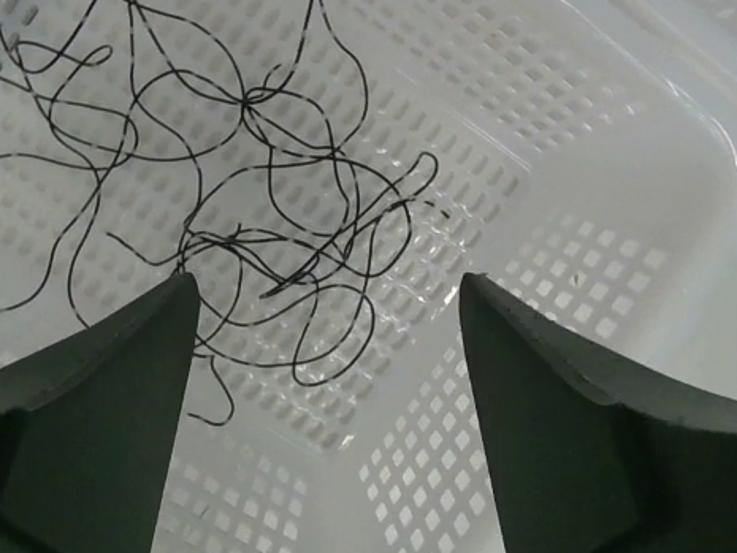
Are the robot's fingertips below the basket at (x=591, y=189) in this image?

Yes.

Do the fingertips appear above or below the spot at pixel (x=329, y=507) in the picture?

Above.

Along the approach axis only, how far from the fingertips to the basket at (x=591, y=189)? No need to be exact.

10 centimeters.

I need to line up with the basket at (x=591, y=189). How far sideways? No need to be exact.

12 centimeters right.

